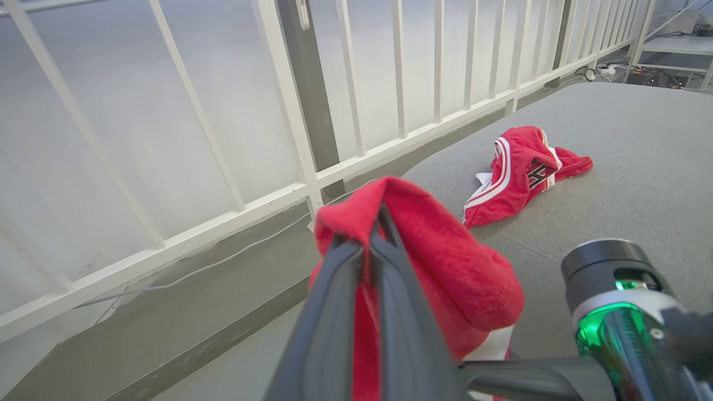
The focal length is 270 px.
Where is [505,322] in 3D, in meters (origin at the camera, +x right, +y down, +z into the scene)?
(0.066, 0.059, 0.118)

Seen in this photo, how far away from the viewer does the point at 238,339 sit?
26.38 inches

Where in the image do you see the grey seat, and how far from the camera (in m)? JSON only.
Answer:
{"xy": [640, 139], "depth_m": 0.555}

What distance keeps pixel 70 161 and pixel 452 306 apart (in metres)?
0.942

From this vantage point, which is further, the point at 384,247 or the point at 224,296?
the point at 224,296

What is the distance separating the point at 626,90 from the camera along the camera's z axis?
821 millimetres

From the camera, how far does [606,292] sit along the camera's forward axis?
122mm

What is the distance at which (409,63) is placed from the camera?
1.079m

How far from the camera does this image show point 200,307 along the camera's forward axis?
696 mm

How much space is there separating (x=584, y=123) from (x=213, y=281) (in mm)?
1074

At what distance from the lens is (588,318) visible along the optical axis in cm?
12.4

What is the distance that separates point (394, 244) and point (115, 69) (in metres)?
0.878

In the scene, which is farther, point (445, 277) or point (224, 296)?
point (224, 296)

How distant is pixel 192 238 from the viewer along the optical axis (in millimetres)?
652

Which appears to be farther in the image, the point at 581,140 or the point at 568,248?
the point at 581,140

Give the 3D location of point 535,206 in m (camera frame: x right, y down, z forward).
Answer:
(0.302, 0.026, 0.451)

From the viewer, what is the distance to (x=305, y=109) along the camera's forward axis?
95.6cm

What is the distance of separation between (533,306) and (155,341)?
0.814 m
